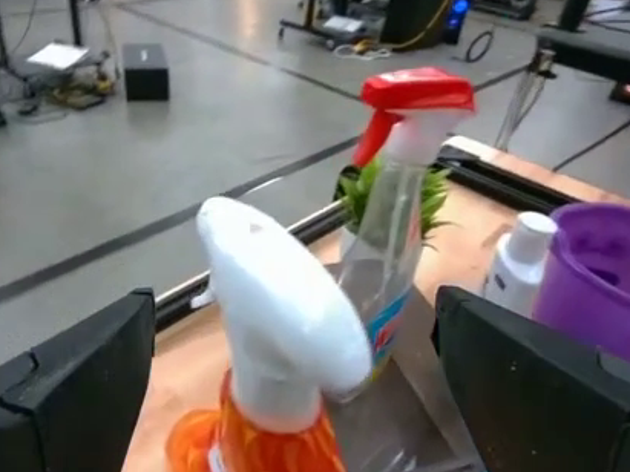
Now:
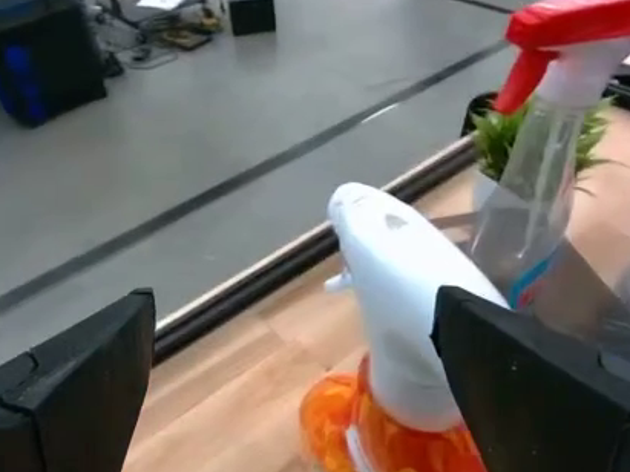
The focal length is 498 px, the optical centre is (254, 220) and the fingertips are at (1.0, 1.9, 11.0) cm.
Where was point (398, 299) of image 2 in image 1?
[259, 300]
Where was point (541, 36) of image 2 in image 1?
[388, 99]
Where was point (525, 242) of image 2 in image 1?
[380, 287]
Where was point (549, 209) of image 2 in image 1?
[400, 257]
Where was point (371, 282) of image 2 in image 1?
[232, 287]
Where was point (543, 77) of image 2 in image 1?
[390, 135]
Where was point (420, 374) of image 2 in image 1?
[278, 369]
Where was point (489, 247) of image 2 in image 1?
[351, 291]
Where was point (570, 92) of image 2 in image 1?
[413, 150]
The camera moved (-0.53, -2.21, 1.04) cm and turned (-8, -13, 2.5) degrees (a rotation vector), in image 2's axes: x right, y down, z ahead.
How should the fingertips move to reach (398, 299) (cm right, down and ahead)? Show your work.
Match in image 1: (259, 300)
Lens distortion: small
Without the rotation = (259, 300) rotated by (8, 13, -2.5) degrees = (376, 228)
Disparity in y = 228 - 299 = -71 px
Pixels from centre = 228 - 220 = 8 px
Depth = (focal length * move down - pixels from centre * move ahead) / disparity = (498 * (-2.21) - 8 * 1.04) / (-71) = (-1100.58 - 8.32) / (-71) = -1108.9 / (-71) = 15.6 cm
Right of the camera = (x - centre x) * depth / focal length = (398 - 254) * 15.6 / 498 = 4.5 cm
Down from the camera = (y - centre y) * depth / focal length = (299 - 220) * 15.6 / 498 = 2.5 cm
From the fingertips = (right, down, depth) - fingertips = (4.5, 2.5, 15.6) - (1.0, 1.9, 11.0) = (3.5, 0.6, 4.6) cm
Would closing now pinch that exact spot? no
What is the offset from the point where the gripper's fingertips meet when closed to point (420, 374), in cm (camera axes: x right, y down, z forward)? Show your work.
Match in image 1: (278, 369)
Lens distortion: small
Without the rotation = (278, 369) rotated by (8, 13, -2.5) degrees = (397, 296)
Disparity in y = 296 - 374 = -78 px
Pixels from centre = 296 - 220 = 76 px
Depth = (focal length * move down - pixels from centre * move ahead) / disparity = (498 * (-2.21) - 76 * 1.04) / (-78) = (-1100.58 - 79.04) / (-78) = -1179.62 / (-78) = 15.1 cm
Right of the camera = (x - centre x) * depth / focal length = (420 - 254) * 15.1 / 498 = 5.0 cm
Down from the camera = (y - centre y) * depth / focal length = (374 - 220) * 15.1 / 498 = 4.7 cm
From the fingertips = (right, down, depth) - fingertips = (5.0, 4.7, 15.1) - (1.0, 1.9, 11.0) = (4.0, 2.8, 4.1) cm
Would closing now pinch that exact spot? no
